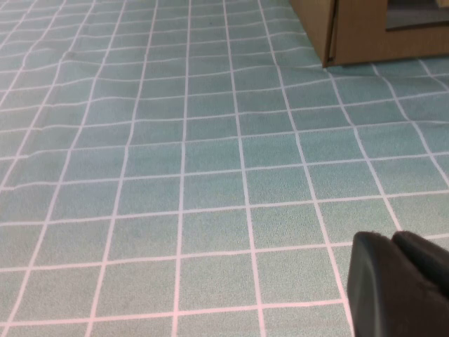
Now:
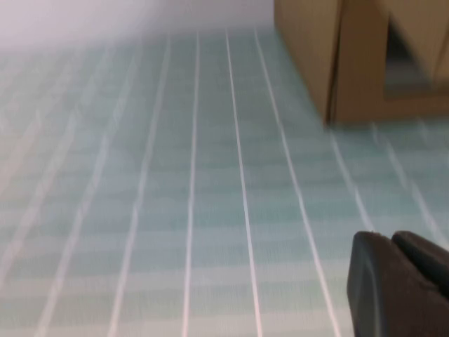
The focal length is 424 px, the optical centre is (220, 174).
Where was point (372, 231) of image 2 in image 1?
[373, 171]
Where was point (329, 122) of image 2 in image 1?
[328, 63]
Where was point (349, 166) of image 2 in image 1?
[350, 107]
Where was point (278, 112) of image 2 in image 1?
[275, 55]
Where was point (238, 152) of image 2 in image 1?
[235, 98]
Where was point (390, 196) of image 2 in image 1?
[391, 135]
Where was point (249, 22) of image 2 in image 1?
out of view
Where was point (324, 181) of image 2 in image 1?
[324, 123]
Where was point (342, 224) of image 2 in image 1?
[342, 165]
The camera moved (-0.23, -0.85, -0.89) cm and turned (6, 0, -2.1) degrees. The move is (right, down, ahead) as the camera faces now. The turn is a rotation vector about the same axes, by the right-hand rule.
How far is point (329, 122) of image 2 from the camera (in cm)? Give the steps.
Same point in image 1: (328, 63)
Lens distortion: small
Without the rotation = (328, 63) rotated by (-6, 0, 2.1) degrees = (329, 113)
Shift in y = 113 - 122 = -9 px, too small to triangulate
Depth by eye ~ 45.9 cm
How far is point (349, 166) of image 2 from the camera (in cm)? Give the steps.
Same point in image 1: (350, 107)
Lens distortion: small
Without the rotation = (350, 107) rotated by (-6, 0, 2.1) degrees = (350, 157)
Shift in y = 157 - 166 = -9 px, too small to triangulate
Depth by eye ~ 40.7 cm
